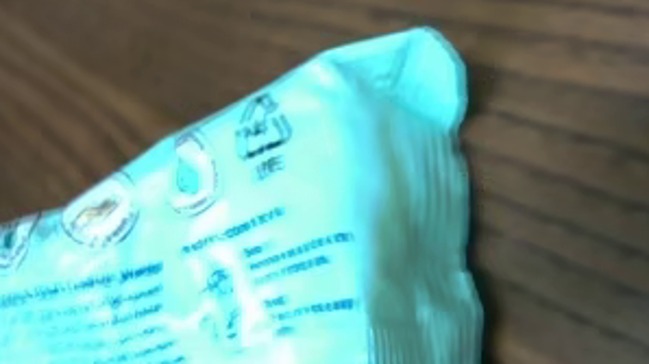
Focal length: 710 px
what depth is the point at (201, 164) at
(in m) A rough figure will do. Roughly 0.10 meters from the viewpoint.
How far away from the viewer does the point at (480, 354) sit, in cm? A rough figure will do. 9 centimeters from the camera.
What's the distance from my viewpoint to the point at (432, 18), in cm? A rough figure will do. It's about 11 centimeters away.
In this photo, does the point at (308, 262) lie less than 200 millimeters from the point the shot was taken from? yes
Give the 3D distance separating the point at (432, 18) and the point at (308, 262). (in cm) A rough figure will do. They're about 5 centimeters apart.
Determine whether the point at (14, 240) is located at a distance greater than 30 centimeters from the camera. no
